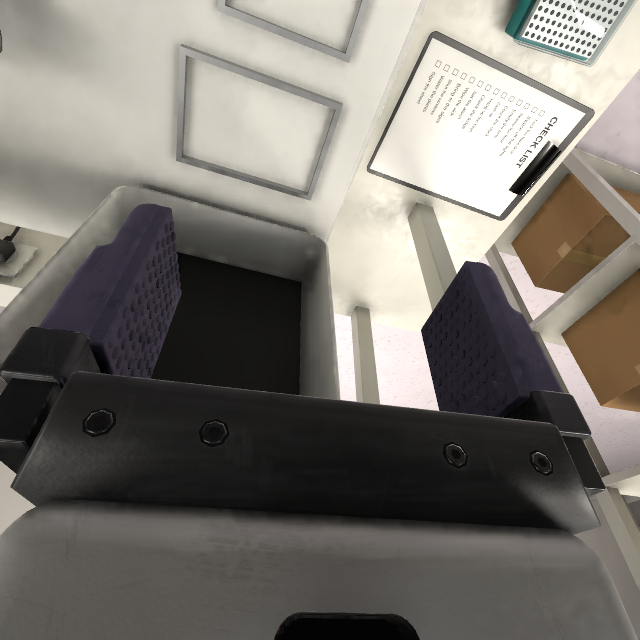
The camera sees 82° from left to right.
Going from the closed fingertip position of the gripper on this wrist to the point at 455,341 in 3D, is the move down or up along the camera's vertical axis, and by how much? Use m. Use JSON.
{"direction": "down", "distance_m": 0.022}

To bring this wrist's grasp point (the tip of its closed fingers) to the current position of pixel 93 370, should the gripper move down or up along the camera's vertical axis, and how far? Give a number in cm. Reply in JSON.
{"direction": "down", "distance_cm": 2.6}

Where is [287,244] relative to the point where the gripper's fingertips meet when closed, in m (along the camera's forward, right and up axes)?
(0.306, -0.037, 0.075)

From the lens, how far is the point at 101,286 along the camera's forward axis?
0.083 metres

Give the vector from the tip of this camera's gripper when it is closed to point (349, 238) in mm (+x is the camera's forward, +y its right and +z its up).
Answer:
(680, 67, 165)

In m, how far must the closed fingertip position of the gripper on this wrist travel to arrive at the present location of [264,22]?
0.274

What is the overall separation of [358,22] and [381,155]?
393 millimetres

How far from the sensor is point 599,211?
1296 millimetres

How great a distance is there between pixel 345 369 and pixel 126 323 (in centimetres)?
275.4

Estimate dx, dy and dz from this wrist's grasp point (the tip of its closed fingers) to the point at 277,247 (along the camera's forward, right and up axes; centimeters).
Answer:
(30.9, -5.0, 7.2)

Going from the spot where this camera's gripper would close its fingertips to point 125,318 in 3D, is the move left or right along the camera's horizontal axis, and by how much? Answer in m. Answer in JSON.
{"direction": "left", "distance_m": 0.043}

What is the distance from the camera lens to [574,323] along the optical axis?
1.315m

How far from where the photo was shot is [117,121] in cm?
34.9

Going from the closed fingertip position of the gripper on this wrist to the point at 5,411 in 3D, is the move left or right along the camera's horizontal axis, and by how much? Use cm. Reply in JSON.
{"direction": "left", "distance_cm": 5.3}

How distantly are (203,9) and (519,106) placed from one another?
1.767 ft

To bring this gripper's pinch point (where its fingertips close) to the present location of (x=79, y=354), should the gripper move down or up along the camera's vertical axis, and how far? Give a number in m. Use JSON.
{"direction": "down", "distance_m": 0.022}

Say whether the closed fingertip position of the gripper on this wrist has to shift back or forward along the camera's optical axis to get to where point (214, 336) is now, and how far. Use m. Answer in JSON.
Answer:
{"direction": "forward", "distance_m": 0.222}

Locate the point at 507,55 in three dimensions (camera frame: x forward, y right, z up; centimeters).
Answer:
(55.7, 28.5, 40.2)

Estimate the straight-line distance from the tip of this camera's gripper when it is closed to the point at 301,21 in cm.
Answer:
27.5

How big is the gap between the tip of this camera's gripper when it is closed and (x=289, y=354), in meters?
0.243
